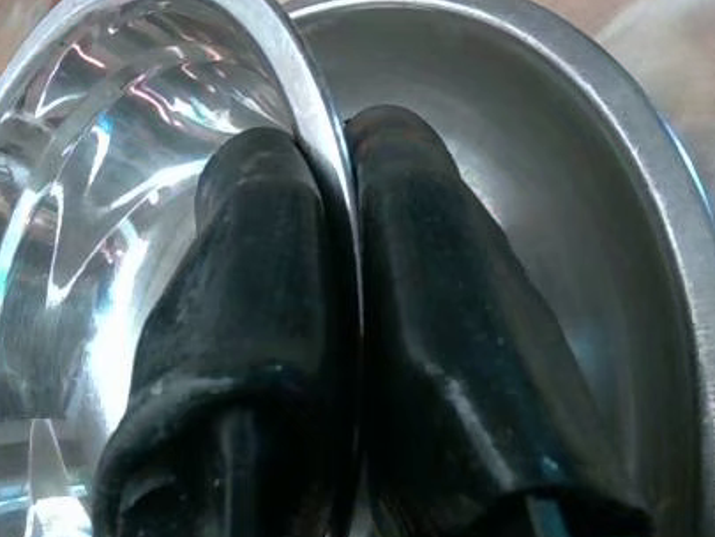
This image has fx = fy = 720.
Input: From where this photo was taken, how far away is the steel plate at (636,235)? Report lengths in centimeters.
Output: 11.4 centimeters
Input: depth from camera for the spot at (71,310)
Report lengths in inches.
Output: 6.7 inches
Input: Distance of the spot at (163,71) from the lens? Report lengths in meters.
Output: 0.137 meters
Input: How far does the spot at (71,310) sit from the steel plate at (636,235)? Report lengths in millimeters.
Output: 128 millimeters
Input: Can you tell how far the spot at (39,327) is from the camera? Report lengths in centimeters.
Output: 17.2 centimeters
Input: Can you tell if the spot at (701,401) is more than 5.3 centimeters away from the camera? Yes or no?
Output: Yes
